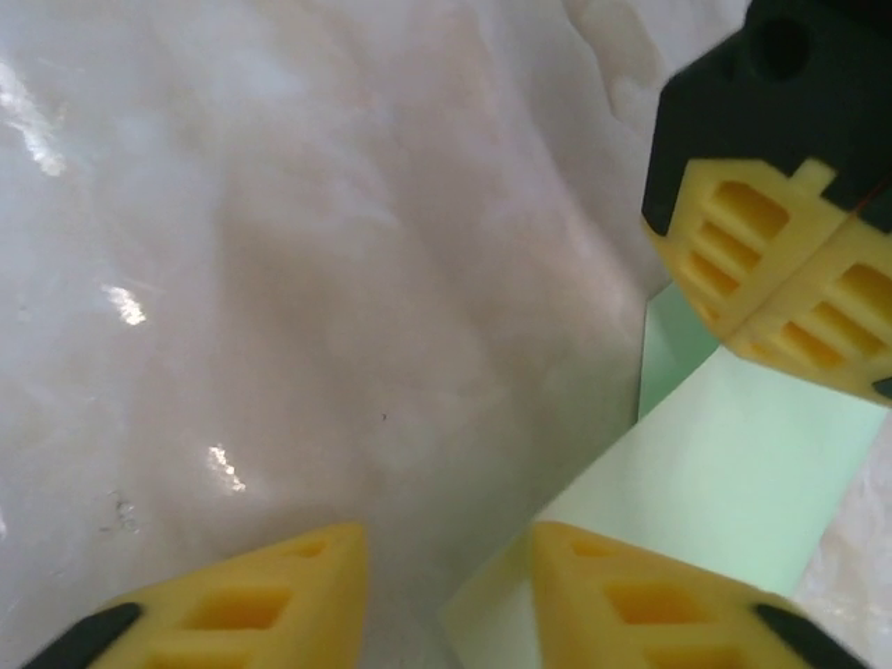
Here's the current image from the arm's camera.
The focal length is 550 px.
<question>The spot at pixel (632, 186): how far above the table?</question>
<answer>It's 0.0 centimetres up.</answer>
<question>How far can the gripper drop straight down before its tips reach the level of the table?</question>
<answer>The tips are 1.7 centimetres up.</answer>
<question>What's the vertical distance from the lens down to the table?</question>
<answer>The camera is at 10.1 centimetres.</answer>
